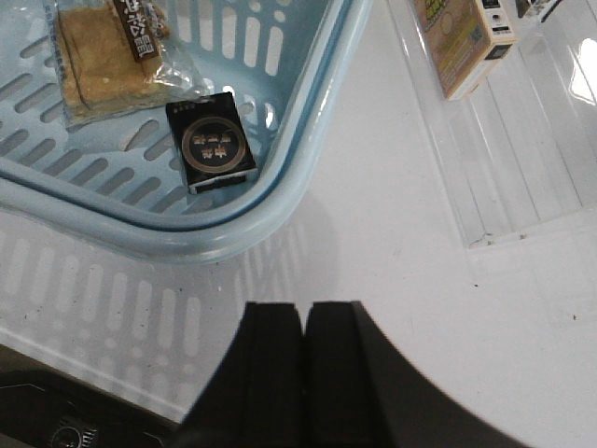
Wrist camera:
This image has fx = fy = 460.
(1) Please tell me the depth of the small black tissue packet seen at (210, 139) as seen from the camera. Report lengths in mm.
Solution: 364 mm
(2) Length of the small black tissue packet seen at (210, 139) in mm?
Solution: 74 mm
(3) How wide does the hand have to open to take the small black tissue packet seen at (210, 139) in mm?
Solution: 53 mm
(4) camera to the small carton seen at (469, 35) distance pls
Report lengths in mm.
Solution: 389 mm
